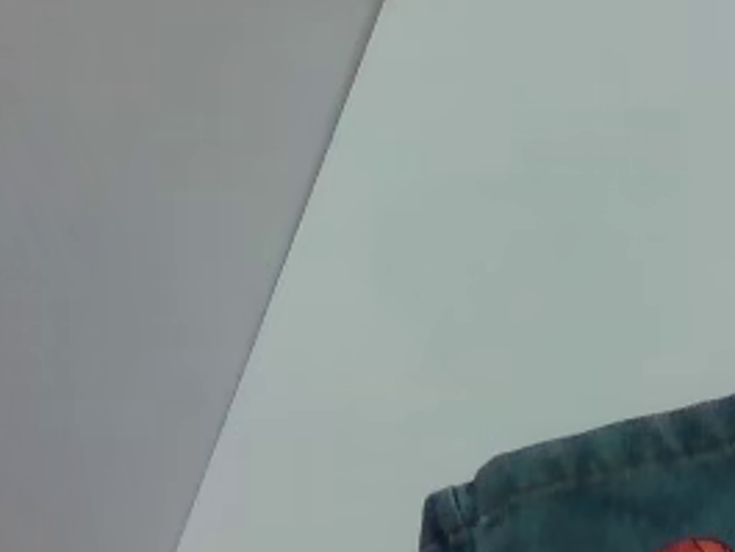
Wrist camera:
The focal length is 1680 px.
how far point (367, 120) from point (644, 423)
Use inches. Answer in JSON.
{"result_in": 9}

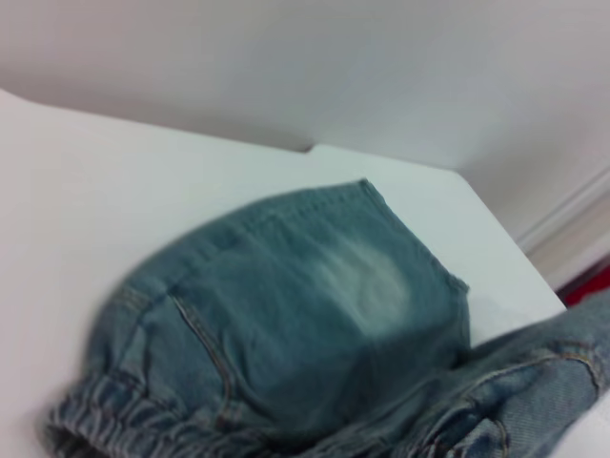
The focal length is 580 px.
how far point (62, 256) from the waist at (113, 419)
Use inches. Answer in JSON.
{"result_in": 4}

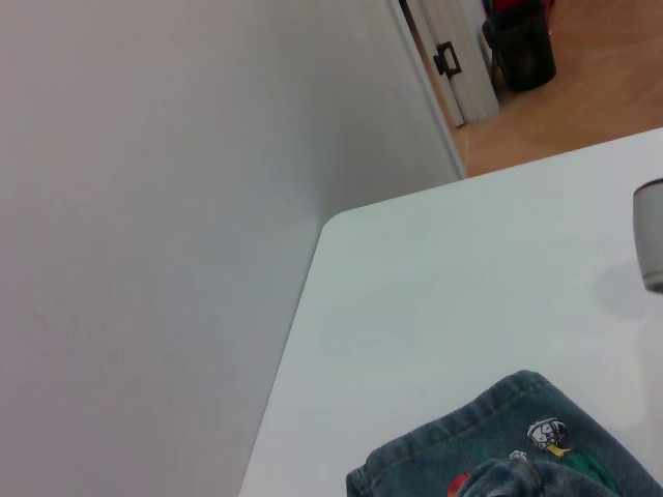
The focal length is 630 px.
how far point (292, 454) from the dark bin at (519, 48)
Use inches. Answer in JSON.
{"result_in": 68}

